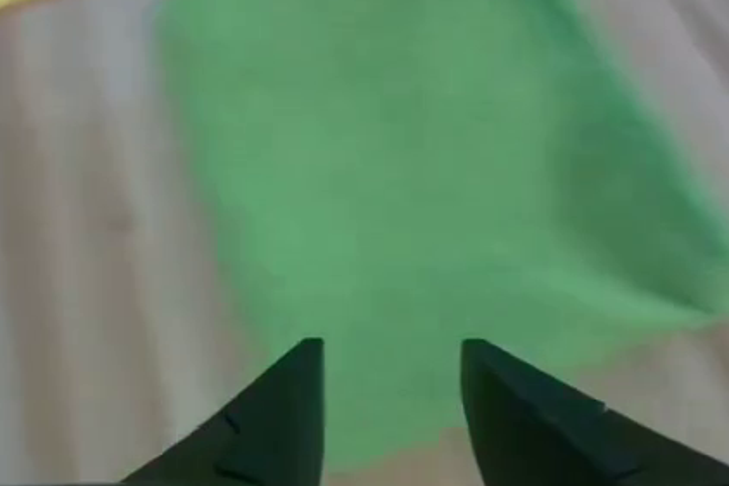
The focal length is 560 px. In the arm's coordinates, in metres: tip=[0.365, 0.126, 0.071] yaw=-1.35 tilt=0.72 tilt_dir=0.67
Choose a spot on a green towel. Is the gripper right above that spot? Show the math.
Green towel: pixel (453, 198)
Where the gripper would land: (472, 386)
Gap right in the picture ≈ -0.003 m
Gap up in the picture ≈ 0.065 m
Picture right, in the arm's axes = (cos(yaw), sin(yaw)) = (cos(-1.35), sin(-1.35)) = (0.219, -0.976)
Picture up, in the arm's axes = (-sin(yaw), cos(yaw)) = (0.976, 0.219)
Move = gap right × picture right + gap up × picture up = -0.003 × (0.219, -0.976) + 0.065 × (0.976, 0.219) = (0.063, 0.017) m
Goal = tip + move = (0.365, 0.126) + (0.063, 0.017) = (0.428, 0.143) m
Distance to move = √(0.063² + 0.017²) = 0.065 m
Lined up (within 0.02 m)? 0.065 ≥ 0.02, so no
